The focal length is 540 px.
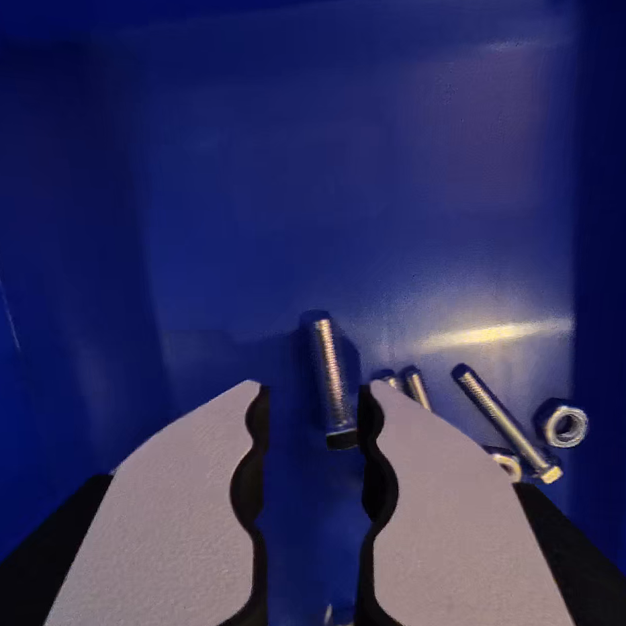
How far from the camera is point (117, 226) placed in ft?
0.521

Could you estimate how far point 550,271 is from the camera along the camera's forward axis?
162 mm

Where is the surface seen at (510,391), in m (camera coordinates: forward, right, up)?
(0.165, 0.062, -0.026)

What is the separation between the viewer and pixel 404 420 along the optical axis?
0.109 metres

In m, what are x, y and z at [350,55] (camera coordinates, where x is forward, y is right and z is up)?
(0.155, 0.010, 0.063)

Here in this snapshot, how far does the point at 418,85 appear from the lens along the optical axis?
6.15 inches

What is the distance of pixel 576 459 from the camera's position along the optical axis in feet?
0.552

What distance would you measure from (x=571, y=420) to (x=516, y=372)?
0.079 ft

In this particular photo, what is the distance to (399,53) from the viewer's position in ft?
0.510

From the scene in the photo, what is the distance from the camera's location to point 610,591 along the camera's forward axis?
6.8 cm

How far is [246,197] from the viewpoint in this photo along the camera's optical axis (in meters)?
0.159

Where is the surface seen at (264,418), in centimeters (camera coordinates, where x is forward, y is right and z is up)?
(12.1, -1.1, -2.5)

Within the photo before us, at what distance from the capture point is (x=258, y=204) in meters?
0.159
